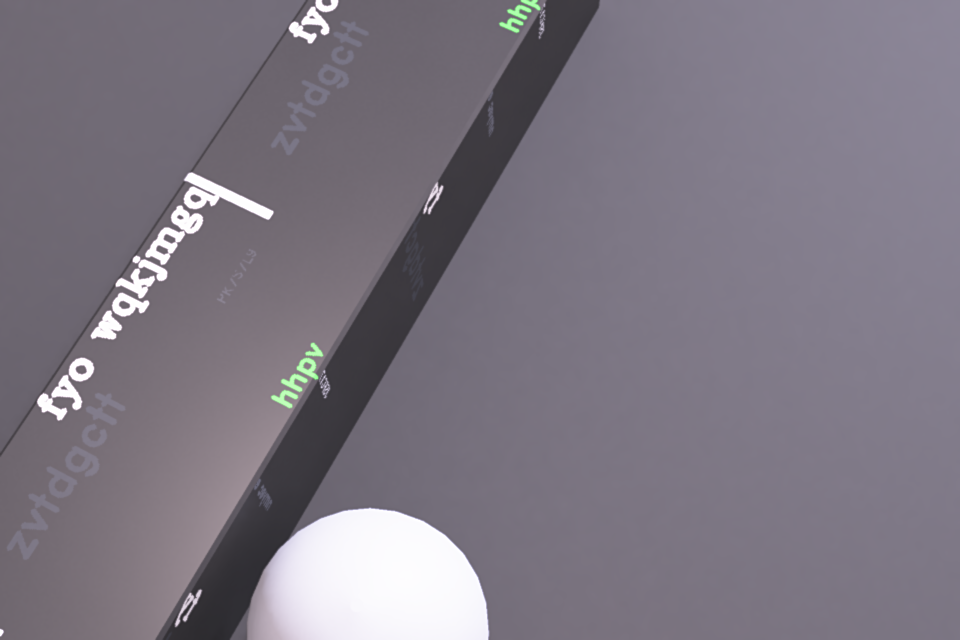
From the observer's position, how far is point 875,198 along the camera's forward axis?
1.034 feet

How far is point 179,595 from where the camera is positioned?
0.243 meters

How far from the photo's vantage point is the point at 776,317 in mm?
305

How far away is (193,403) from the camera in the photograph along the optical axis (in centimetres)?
25.6

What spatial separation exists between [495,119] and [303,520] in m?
0.089

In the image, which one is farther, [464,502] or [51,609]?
[464,502]

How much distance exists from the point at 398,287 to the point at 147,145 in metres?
0.079

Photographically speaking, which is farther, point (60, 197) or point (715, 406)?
point (60, 197)

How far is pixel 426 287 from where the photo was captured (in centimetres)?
30.1

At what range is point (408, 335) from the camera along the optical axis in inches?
12.00

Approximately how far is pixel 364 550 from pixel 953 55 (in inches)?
7.09

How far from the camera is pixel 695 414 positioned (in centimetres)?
29.7

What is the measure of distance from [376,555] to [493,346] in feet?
0.231

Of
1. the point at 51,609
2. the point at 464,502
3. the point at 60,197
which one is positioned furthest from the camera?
the point at 60,197

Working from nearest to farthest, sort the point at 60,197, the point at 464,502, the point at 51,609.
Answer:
the point at 51,609 → the point at 464,502 → the point at 60,197

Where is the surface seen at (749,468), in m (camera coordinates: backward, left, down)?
(-0.292, -0.054, 0.030)

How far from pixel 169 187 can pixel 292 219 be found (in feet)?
0.199

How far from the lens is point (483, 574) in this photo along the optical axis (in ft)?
0.935

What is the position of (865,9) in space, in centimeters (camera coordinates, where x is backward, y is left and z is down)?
(-33.4, -8.8, -7.1)

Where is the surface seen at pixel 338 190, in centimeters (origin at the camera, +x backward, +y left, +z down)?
(-27.1, 2.6, -2.4)

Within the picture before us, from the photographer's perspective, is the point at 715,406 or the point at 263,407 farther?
the point at 715,406

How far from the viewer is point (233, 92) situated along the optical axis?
1.076 feet

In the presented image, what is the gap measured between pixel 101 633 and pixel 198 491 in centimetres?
2.8
